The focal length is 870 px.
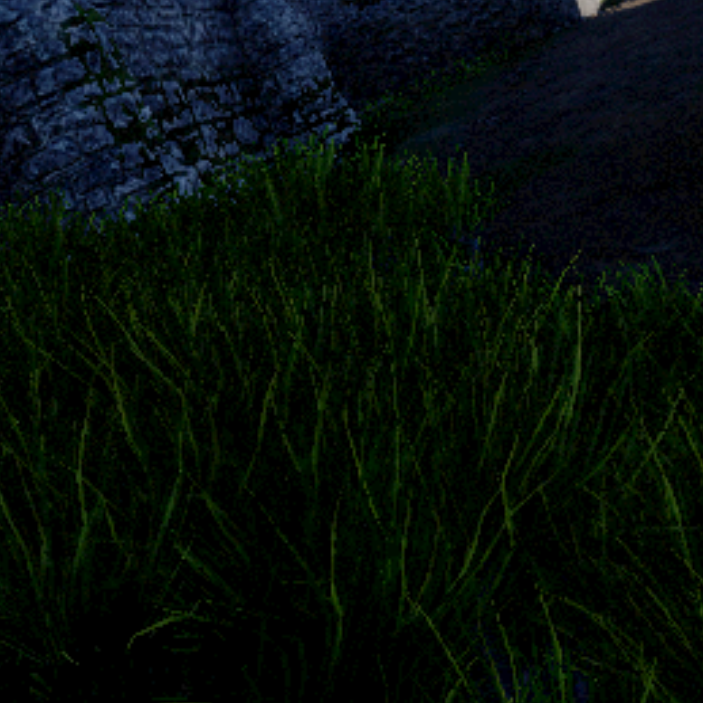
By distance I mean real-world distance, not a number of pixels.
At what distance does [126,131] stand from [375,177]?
6.33 m

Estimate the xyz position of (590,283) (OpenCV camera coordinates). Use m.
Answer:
(2.22, -0.71, 8.23)

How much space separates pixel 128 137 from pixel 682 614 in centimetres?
976

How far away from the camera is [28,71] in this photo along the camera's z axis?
1075cm

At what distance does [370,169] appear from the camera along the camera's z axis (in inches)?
272

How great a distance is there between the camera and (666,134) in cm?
1163

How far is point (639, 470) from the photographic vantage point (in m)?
3.44

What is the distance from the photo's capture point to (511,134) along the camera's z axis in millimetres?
14707

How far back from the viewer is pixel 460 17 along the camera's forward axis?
85.9ft

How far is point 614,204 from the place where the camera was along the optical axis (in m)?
10.3

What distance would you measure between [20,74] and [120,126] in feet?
4.75

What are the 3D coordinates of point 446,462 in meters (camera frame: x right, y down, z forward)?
(0.32, 0.33, 3.13)

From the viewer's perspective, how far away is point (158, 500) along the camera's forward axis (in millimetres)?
3083

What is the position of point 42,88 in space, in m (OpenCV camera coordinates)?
(-4.06, -3.47, 10.78)

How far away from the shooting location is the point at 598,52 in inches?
719

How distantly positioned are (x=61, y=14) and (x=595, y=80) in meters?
9.90

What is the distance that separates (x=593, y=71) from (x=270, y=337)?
15.1 metres
